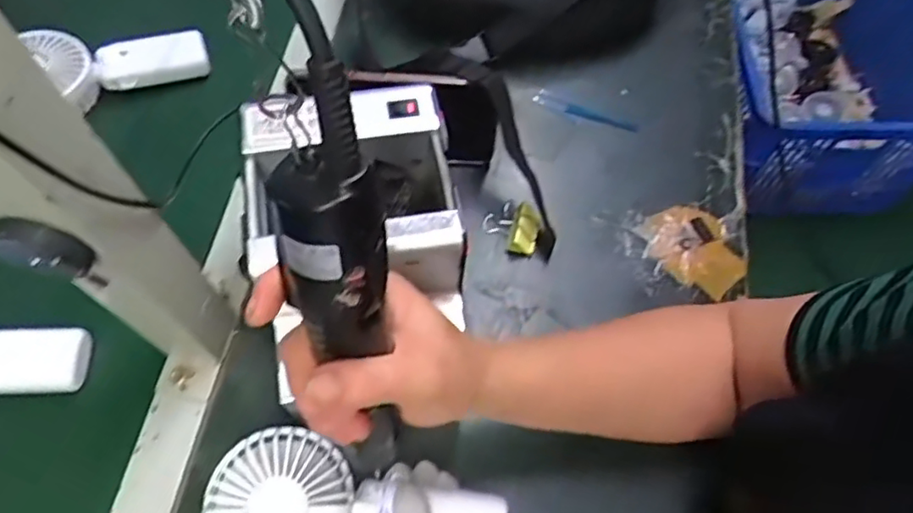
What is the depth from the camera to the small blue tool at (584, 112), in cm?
60.1
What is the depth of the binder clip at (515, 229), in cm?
53.1
